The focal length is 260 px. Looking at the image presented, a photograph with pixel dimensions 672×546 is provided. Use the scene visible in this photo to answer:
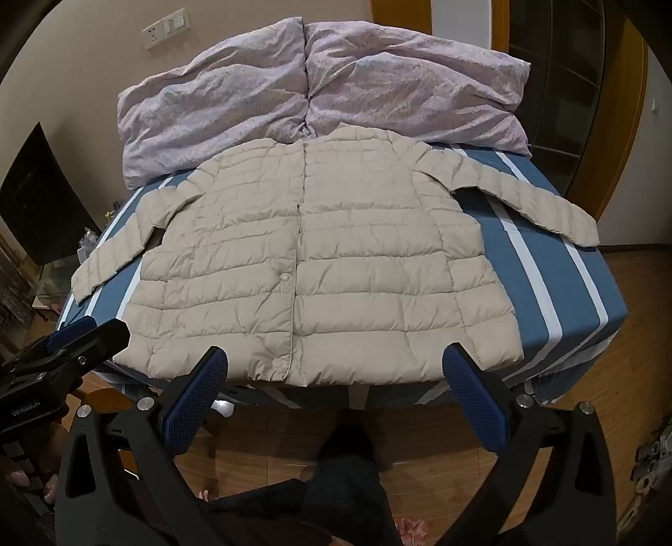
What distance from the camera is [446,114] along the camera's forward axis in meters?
0.47

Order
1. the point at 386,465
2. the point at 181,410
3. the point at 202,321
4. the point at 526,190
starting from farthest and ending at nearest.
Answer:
the point at 386,465 > the point at 526,190 > the point at 202,321 > the point at 181,410

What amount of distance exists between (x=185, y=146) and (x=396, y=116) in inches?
22.21

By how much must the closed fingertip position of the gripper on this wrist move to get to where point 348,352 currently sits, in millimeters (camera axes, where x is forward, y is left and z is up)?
(109, -12, -38)

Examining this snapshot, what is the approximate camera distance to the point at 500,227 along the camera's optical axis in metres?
0.36

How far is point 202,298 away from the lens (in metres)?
0.30

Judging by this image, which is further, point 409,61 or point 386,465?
point 386,465

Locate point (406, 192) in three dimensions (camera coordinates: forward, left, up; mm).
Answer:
(395, -116, 131)

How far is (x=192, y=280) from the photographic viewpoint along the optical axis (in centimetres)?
32.3

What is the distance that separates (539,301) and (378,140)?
45.6 centimetres

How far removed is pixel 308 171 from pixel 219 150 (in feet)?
0.98

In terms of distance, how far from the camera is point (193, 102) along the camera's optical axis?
1.647 feet

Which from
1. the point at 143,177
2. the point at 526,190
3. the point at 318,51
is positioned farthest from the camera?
the point at 143,177

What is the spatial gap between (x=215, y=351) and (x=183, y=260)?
293 millimetres

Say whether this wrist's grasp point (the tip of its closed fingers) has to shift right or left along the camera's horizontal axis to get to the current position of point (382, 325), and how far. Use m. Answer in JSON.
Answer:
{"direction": "right", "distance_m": 0.047}

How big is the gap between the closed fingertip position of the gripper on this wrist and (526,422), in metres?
0.10

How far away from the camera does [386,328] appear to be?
25.4 centimetres

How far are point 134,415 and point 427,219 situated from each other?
357mm

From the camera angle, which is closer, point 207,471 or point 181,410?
point 181,410

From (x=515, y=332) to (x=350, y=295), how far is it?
191 mm

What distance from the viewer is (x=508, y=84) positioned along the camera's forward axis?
42.7 centimetres

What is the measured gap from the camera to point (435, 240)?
0.31m

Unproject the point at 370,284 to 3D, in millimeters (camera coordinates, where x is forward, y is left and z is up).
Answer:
(284, -39, -12)

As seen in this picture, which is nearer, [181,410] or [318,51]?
[181,410]

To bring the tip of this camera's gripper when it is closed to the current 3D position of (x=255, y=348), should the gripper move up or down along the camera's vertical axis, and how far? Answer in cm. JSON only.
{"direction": "down", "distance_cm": 3.9}

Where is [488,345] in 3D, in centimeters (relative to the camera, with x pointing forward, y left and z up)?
(22.5, -15.8, -7.4)

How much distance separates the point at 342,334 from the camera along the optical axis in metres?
0.26
